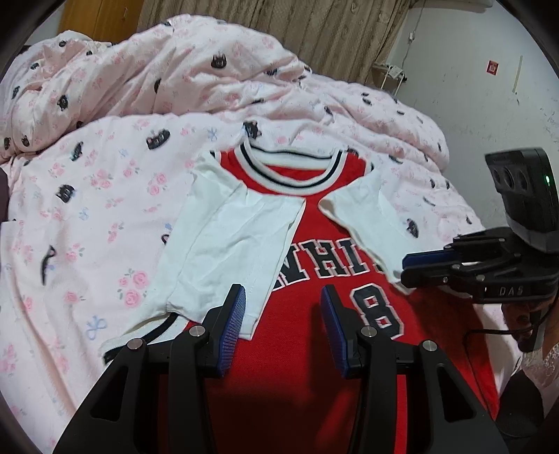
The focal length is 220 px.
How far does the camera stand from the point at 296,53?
53.61 inches

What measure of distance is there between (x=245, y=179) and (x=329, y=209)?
91 millimetres

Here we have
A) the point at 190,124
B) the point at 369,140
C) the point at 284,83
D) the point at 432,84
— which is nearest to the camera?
the point at 190,124

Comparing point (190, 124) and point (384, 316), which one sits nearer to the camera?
point (384, 316)

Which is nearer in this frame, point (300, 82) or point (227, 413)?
point (227, 413)

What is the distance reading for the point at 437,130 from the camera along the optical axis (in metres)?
0.527

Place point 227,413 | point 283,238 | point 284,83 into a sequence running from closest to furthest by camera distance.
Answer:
1. point 227,413
2. point 283,238
3. point 284,83

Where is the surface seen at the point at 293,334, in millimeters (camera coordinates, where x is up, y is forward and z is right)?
(-59, 121, 8)

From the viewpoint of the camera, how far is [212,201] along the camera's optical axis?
184 mm

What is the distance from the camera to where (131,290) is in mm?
117

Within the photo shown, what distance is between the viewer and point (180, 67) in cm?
22.2

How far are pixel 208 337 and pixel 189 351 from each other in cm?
1.1

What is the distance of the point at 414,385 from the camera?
51mm

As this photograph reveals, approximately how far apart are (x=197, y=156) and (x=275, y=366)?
0.221 m

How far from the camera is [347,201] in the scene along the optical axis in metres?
0.224

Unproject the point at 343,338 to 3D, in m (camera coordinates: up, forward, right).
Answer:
(-0.040, 0.075, 0.024)

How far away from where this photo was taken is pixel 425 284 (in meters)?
0.141

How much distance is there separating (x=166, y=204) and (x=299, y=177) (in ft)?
0.487

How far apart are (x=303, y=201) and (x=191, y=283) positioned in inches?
5.09

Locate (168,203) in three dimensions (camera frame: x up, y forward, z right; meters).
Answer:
(0.030, 0.177, -0.102)

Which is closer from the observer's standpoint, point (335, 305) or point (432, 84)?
point (335, 305)

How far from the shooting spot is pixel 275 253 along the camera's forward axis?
16.0 cm

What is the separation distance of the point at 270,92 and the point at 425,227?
0.336 metres
